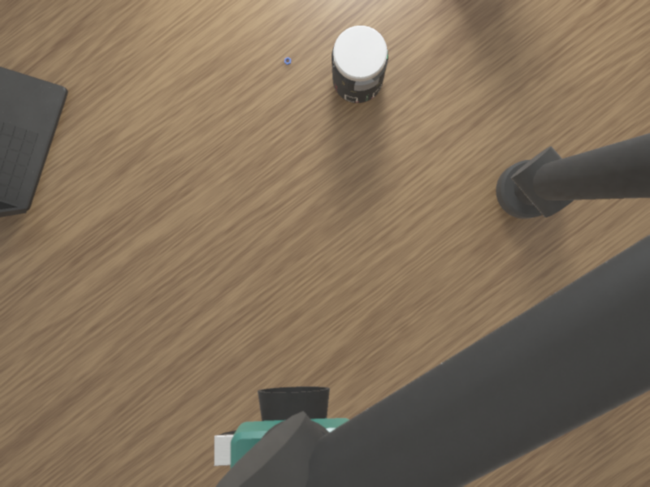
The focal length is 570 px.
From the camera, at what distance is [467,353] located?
24.7cm

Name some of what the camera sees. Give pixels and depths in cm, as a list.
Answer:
- jar (359, 64): 76.1 cm

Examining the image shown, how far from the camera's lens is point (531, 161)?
0.758 m

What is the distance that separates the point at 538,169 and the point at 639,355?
1.868 feet

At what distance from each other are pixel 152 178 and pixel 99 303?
0.691 feet

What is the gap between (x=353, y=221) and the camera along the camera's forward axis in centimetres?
87.3

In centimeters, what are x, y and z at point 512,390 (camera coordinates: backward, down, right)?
(-22.4, 5.8, 7.4)

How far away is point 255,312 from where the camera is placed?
874 mm

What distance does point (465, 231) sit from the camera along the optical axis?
86.8cm

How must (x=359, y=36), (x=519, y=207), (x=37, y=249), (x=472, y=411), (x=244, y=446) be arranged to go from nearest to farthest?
(x=472, y=411) → (x=244, y=446) → (x=359, y=36) → (x=519, y=207) → (x=37, y=249)

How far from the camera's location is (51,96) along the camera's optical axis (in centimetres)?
88.0

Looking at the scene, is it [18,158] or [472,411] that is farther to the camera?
[18,158]

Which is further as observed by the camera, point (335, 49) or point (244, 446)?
point (335, 49)

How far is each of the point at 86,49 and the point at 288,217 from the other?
41.7 centimetres

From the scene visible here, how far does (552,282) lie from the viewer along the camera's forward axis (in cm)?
86.2

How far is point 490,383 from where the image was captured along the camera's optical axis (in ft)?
0.751

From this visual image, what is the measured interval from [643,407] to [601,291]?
77.4cm

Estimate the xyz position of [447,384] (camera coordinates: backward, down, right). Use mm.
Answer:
(-242, 60, 52)
